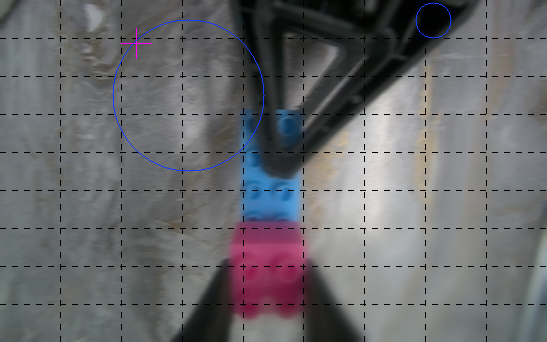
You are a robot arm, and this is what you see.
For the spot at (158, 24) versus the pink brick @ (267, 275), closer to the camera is the pink brick @ (267, 275).
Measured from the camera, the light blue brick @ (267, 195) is 99 mm away.
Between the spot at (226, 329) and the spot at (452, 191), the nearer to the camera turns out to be the spot at (226, 329).
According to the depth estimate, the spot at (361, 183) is 174 mm from the camera.
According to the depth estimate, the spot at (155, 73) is 171 mm from the camera.
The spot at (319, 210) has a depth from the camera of 182 mm.
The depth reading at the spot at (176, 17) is 161 mm.
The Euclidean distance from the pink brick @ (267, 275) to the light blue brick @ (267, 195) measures 34 mm.
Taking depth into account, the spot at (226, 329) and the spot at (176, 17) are 205 mm apart.
